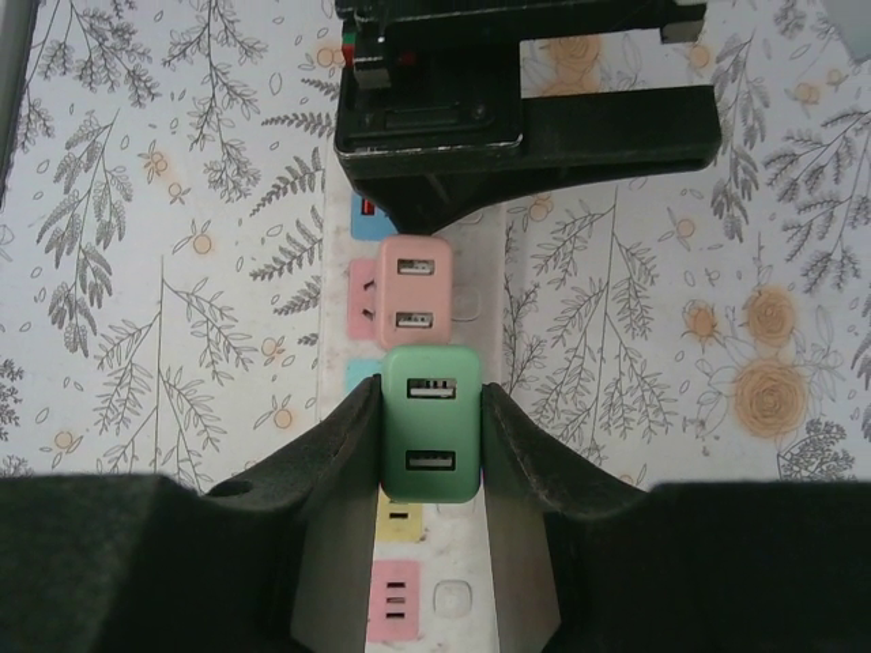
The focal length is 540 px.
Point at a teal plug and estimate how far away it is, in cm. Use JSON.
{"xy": [430, 381], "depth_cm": 13.4}
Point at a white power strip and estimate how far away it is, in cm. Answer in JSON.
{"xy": [452, 551], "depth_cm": 22.5}
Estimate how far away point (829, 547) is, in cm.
3.2
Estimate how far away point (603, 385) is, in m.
0.27
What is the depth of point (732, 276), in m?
0.27
